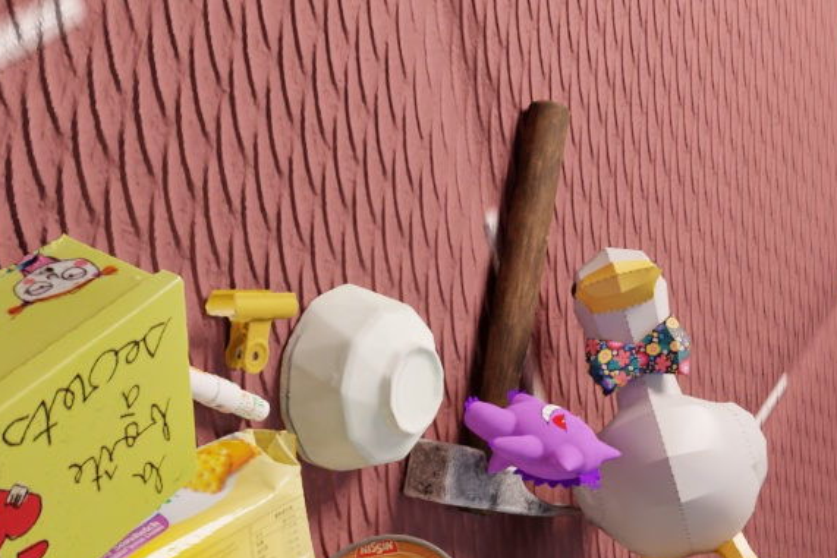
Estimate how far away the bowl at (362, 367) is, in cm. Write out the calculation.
Endpoints: (353, 284), (353, 471)
Physical size ≈ 11.4 cm
Size in pixels = 471 - 284 = 187 px
Focal length ≈ 1350 px
Depth = focal length · physical size / size in pixels = 1350 · 11.4 / 187 = 82.3 cm
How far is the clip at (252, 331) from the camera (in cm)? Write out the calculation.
Endpoints: (204, 307), (299, 307)
Physical size ≈ 5.4 cm
Size in pixels = 299 - 204 = 95 px
Depth = focal length · physical size / size in pixels = 1350 · 5.4 / 95 = 76.7 cm
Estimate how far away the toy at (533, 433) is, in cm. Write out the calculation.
Endpoints: (463, 416), (620, 455)
Physical size ≈ 10.7 cm
Size in pixels = √((620 - 463)² + (455 - 416)²) = 162 px
Depth = focal length · physical size / size in pixels = 1350 · 10.7 / 162 = 89.2 cm
